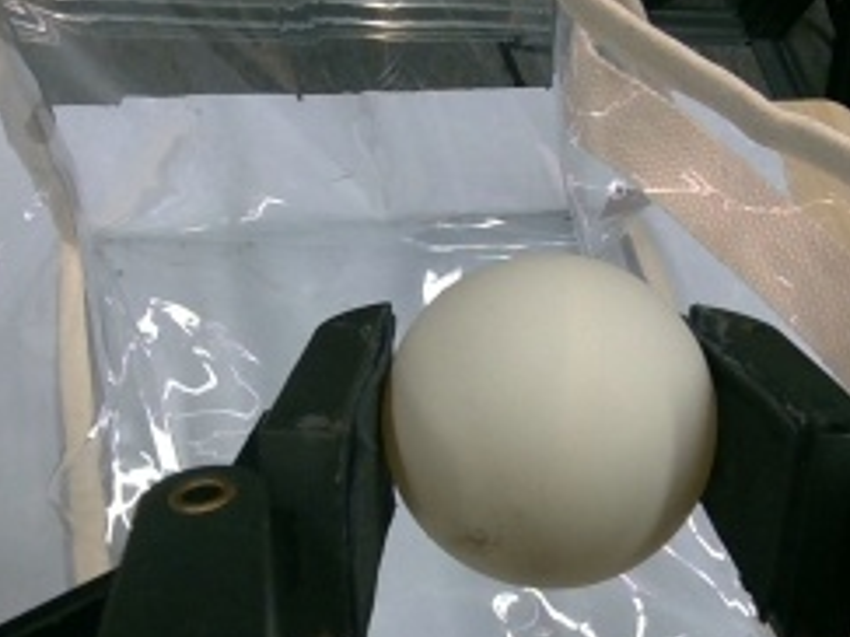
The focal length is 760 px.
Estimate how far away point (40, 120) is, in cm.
19.0
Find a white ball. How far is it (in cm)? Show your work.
Location: (585, 432)
Opposite edges: (386, 421), (715, 421)
Apparent span = 715 − 386 = 329 px
Actual span ≈ 3.7 cm
Depth = focal length × actual span ÷ apparent span = 760 × 3.7 ÷ 329 = 8.5 cm
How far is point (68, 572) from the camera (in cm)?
25.1
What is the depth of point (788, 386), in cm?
7.8
